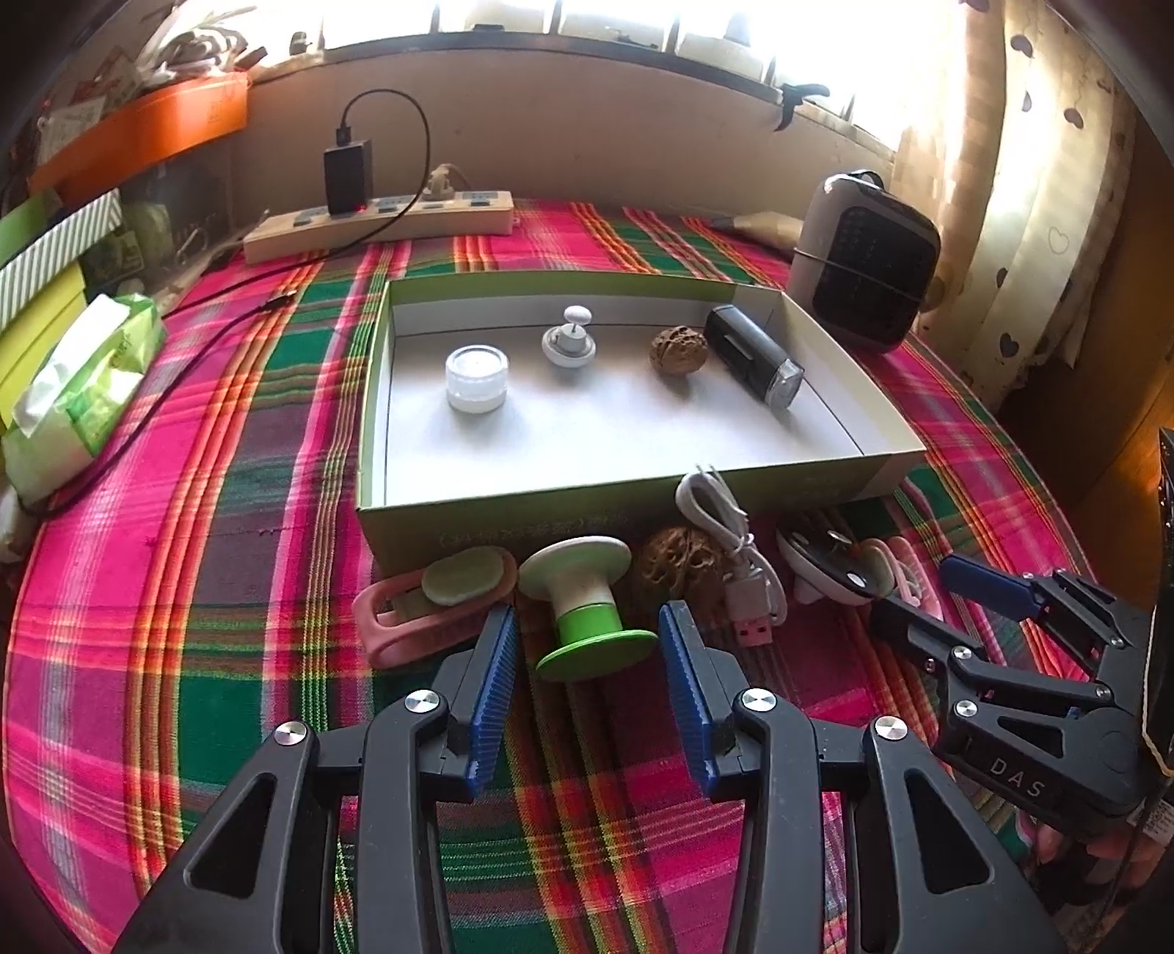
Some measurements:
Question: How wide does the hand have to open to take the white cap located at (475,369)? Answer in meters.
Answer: approximately 0.025 m

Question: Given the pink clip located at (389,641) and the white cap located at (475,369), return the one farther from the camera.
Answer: the white cap

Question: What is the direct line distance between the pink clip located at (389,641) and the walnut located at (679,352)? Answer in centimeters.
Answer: approximately 17.5 cm

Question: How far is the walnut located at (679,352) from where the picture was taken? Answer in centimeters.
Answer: approximately 20.6 cm

